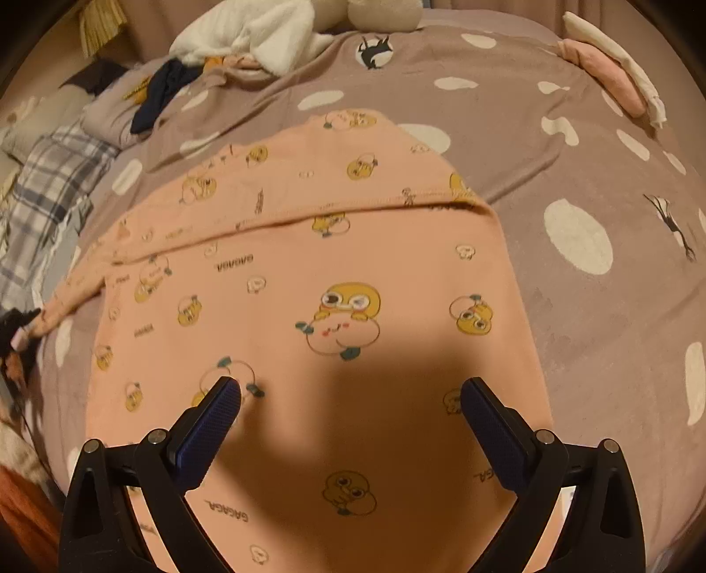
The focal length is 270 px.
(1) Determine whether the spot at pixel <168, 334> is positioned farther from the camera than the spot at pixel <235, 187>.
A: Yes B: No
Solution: B
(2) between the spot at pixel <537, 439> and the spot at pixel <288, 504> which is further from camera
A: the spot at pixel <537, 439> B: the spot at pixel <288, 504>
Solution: B
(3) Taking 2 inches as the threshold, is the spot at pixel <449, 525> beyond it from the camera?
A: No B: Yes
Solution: B
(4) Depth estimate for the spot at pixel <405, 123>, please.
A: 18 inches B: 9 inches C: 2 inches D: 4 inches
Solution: B
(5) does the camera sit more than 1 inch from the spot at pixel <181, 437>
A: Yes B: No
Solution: A
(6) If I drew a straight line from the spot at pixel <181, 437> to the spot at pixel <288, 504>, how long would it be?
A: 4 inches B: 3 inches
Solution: B
